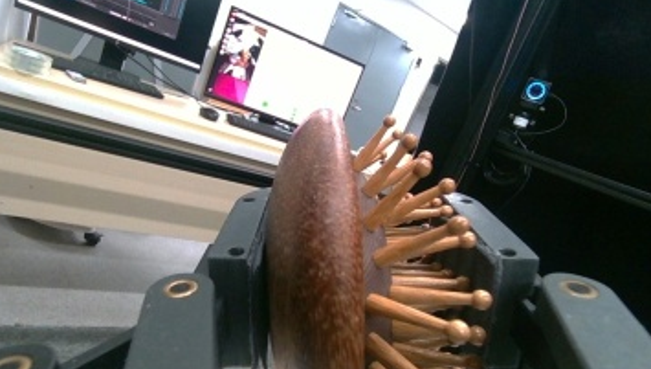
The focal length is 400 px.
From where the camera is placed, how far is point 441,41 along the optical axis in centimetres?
541.5

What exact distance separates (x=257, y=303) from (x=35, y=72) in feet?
4.050

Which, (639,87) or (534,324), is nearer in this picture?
(534,324)

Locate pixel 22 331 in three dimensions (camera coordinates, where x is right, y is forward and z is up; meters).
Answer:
(-0.905, 1.133, -0.438)

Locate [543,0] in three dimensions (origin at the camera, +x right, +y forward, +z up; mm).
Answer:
(660, 1235, 555)

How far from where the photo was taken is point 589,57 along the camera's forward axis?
4.135 ft

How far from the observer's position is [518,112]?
4.506 ft

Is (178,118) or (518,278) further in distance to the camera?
(178,118)

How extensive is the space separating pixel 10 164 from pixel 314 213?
1.311 m

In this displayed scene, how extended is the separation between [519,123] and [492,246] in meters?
1.451

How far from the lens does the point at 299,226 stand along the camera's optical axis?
7.6cm

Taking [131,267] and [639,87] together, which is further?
[131,267]

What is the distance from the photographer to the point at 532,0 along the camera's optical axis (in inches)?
49.28

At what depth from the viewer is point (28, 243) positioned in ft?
4.935

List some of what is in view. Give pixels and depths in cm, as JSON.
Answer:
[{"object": "hairbrush", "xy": [319, 281], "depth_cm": 7.0}]

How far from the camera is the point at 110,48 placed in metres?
1.471

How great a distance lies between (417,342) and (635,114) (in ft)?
4.466

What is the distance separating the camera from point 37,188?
1112 mm
